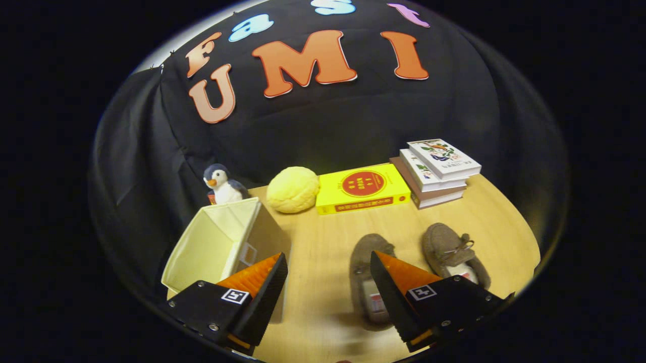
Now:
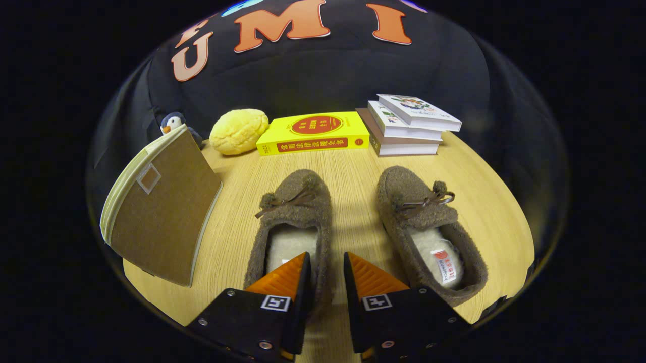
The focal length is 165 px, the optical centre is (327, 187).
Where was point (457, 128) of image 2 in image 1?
[478, 171]
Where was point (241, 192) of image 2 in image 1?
[314, 250]
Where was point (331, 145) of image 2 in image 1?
[380, 203]
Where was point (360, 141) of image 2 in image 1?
[403, 198]
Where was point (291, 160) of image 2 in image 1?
[350, 219]
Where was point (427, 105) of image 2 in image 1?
[451, 149]
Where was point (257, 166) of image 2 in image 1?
[319, 225]
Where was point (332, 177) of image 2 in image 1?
[387, 232]
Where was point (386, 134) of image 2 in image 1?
[424, 190]
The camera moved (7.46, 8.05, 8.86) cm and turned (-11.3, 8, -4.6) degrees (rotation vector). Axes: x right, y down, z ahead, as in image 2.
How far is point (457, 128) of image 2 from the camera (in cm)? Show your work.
Same point in image 1: (478, 171)
Lens distortion: too large to triangulate
Estimated depth ≈ 30.0 cm
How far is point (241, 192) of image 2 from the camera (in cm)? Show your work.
Same point in image 1: (314, 250)
Lens distortion: too large to triangulate
Estimated depth ≈ 29.5 cm
